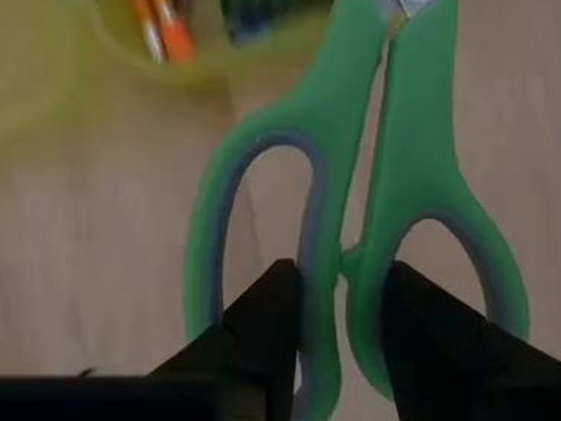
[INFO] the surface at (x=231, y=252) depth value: 210mm
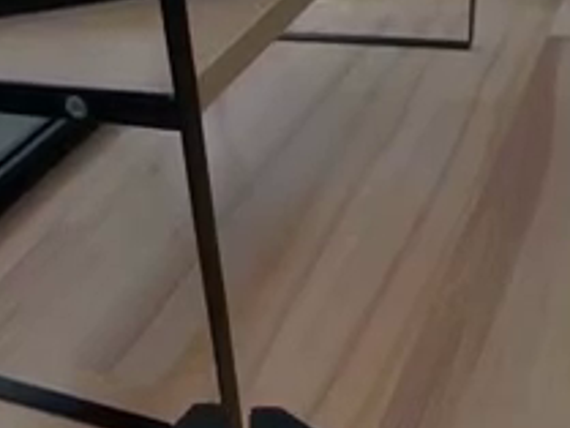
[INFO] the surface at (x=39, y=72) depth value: 275mm
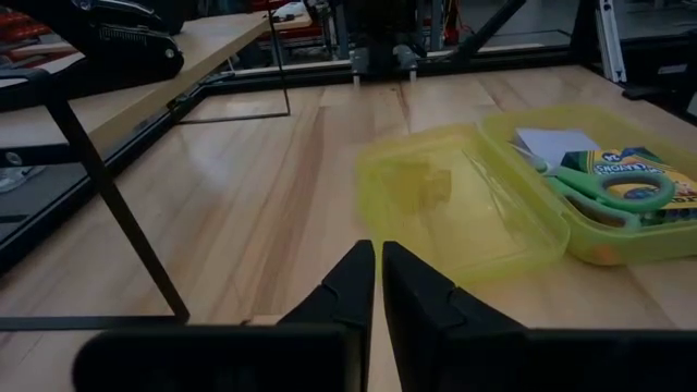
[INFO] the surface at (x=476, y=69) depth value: 685mm
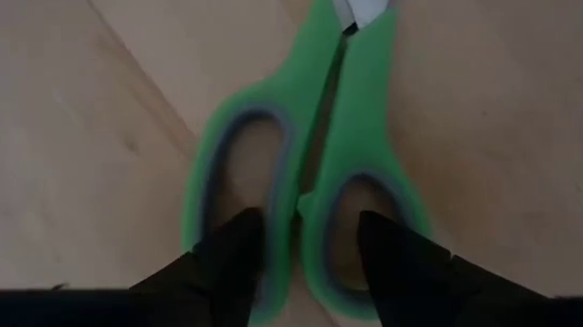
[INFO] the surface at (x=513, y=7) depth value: 106mm
